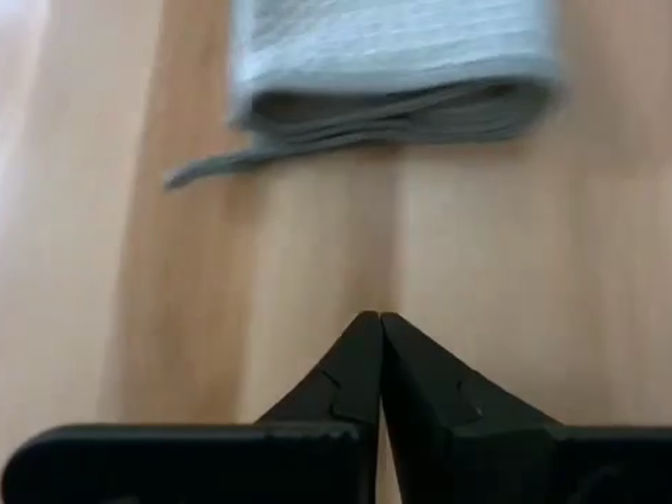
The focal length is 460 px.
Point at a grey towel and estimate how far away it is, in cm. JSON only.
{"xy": [359, 70], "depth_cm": 12.9}
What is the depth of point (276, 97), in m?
0.14
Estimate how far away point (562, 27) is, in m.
0.15
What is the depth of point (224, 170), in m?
0.15
